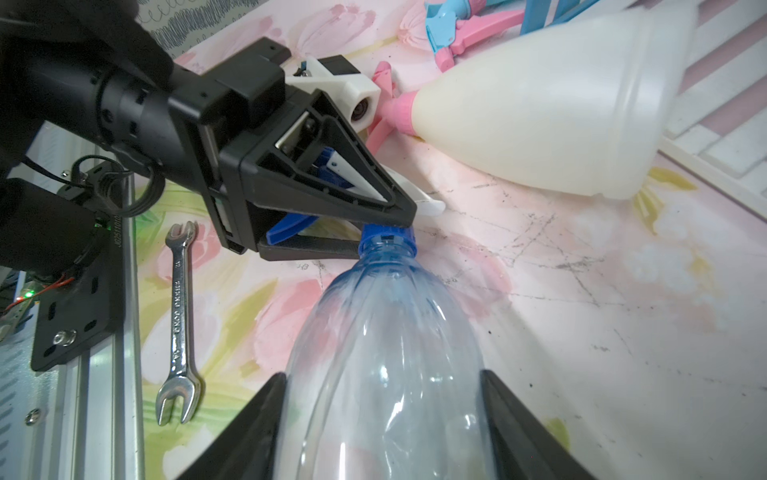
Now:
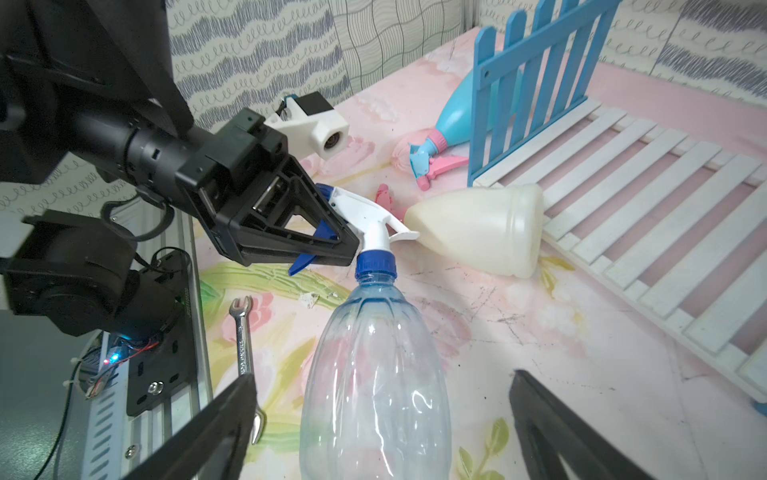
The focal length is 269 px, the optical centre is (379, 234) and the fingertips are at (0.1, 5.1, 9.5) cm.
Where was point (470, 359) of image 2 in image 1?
[509, 324]
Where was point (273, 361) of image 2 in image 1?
[218, 310]
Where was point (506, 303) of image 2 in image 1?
[572, 239]
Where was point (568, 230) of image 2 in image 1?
[696, 121]
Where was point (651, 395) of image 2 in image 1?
out of view
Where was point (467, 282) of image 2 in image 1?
[507, 207]
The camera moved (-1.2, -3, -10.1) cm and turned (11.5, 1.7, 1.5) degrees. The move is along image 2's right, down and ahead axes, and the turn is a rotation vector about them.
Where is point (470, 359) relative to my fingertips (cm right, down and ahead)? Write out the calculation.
In image 1: (509, 324)
Lens distortion: small
Corrected for the turn = (509, 324) rotated by (-11.5, -1.7, -1.5) degrees = (514, 384)
Parallax in x = 514 - 470 = 44 px
Pixels from centre = 514 - 379 = 135 px
Depth = (focal length · move right - pixels from centre · move ahead) / parallax = (269 · (-1.2) - 135 · (-10.1)) / 44 = (-322.8 - (-1363.5)) / 44 = 1040.7 / 44 = 23.7 cm
Right of the camera ≈ 8.0 cm
Down from the camera ≈ 10.3 cm
Offset = (right, down, depth) - fingertips = (8.0, 10.3, 23.7) - (0.1, 5.1, 9.5) = (7.9, 5.2, 14.2) cm
If I closed now, would that point be between the fingertips? no
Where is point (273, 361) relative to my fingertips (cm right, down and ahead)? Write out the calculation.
In image 1: (218, 310)
Lens distortion: small
Corrected for the turn = (218, 310) rotated by (-11.5, -1.7, -1.5) degrees = (196, 380)
Parallax in x = 196 - 273 = -77 px
Pixels from centre = 196 - 379 = -183 px
Depth = (focal length · move right - pixels from centre · move ahead) / parallax = (269 · (-1.2) - (-183) · (-10.1)) / (-77) = (-322.8 - 1848.3) / (-77) = -2171.1 / (-77) = 28.2 cm
Right of the camera ≈ -11.2 cm
Down from the camera ≈ 12.5 cm
Offset = (right, down, depth) - fingertips = (-11.2, 12.5, 28.2) - (0.1, 5.1, 9.5) = (-11.3, 7.4, 18.7) cm
If I closed now, would that point be between the fingertips? no
